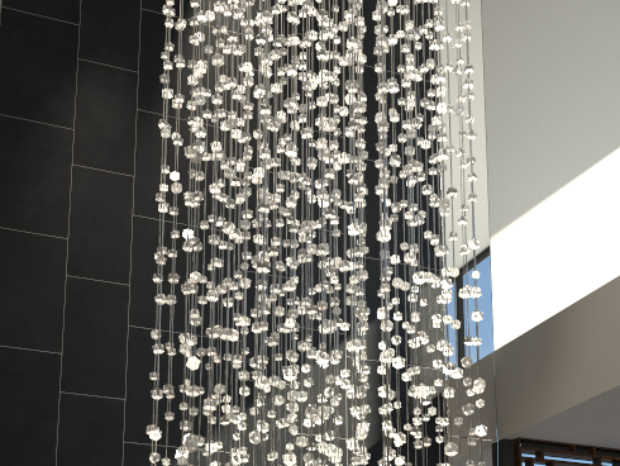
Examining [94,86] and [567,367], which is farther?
[94,86]

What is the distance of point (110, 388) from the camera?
4.97m

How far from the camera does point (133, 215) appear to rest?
5369 millimetres

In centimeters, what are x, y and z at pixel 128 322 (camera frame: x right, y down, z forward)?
(-84, 42, 513)

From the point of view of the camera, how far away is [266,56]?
4041mm

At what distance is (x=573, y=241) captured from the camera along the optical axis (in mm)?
6351

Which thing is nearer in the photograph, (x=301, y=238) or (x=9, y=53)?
(x=301, y=238)

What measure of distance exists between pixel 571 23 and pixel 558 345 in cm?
248

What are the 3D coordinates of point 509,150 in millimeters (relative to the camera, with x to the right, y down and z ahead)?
(1129, -447, 6425)

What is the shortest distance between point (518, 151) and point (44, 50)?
8.62 ft

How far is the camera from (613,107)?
6.87 m

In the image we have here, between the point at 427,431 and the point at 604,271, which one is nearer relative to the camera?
the point at 427,431

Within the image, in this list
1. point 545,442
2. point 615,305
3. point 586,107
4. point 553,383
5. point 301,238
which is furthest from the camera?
point 586,107

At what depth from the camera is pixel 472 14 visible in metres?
6.71

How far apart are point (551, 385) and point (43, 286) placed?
244 cm

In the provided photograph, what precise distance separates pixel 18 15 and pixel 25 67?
269 mm

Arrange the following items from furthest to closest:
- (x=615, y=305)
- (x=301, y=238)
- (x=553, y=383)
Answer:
(x=553, y=383) → (x=615, y=305) → (x=301, y=238)

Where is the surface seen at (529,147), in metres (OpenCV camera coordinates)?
(1.26, -0.47, 6.49)

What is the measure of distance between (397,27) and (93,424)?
2.91 meters

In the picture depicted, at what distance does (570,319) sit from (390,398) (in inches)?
58.9

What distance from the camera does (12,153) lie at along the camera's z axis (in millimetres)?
5267

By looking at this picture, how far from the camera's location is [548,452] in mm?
5592

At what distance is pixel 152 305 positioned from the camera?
521cm
